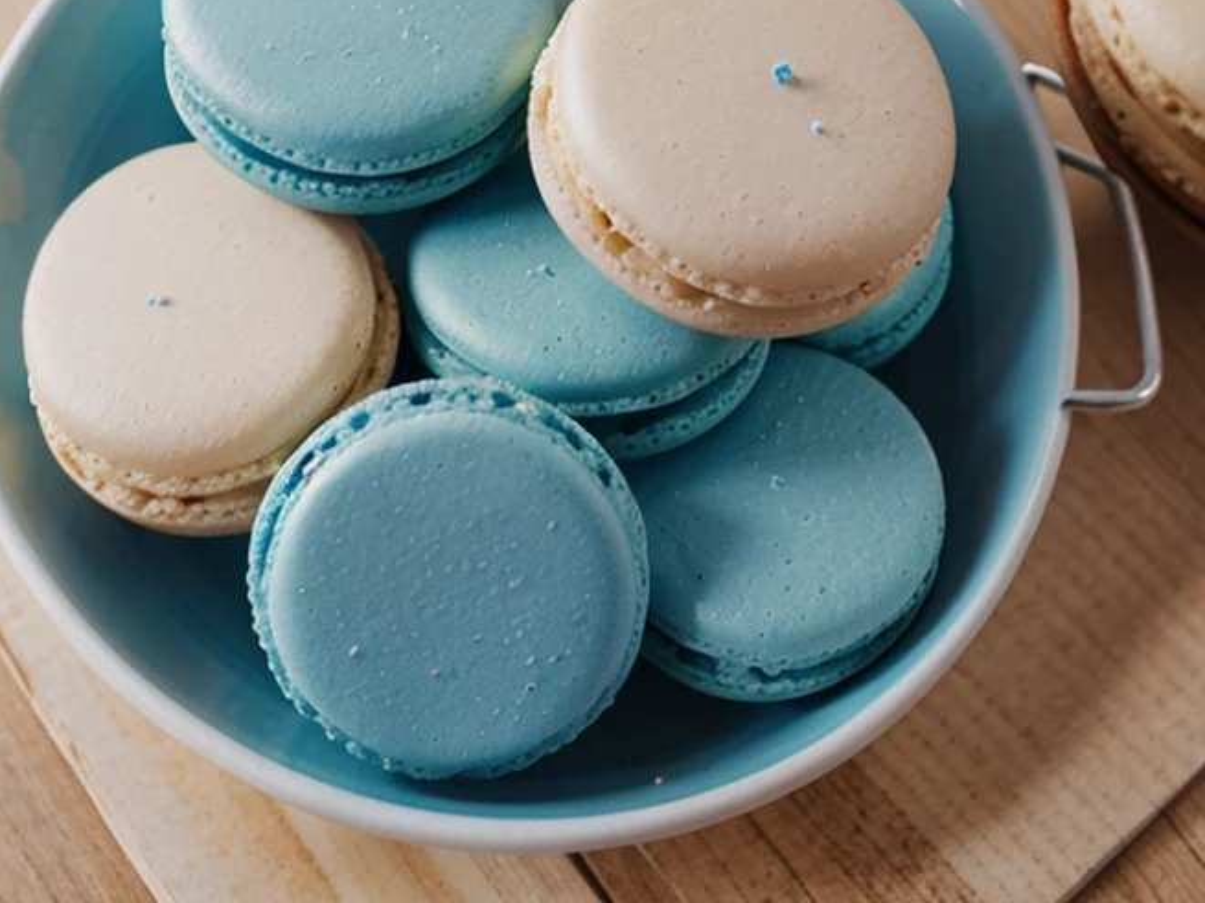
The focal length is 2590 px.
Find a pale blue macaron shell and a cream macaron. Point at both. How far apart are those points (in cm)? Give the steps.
Pale blue macaron shell: at (451, 578), depth: about 28.6 cm
Cream macaron: at (742, 131), depth: about 28.7 cm
Offset across the image: about 5.9 cm
Depth offset = 28.7 - 28.6 = 0.1 cm
Distance = sqrt(offset across the image^2 + depth offset^2) = sqrt(5.9^2 + 0.1^2) = 5.9 cm
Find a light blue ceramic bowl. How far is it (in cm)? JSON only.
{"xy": [199, 585], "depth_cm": 31.6}
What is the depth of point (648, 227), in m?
0.284
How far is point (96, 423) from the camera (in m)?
0.295
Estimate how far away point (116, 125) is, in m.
0.333
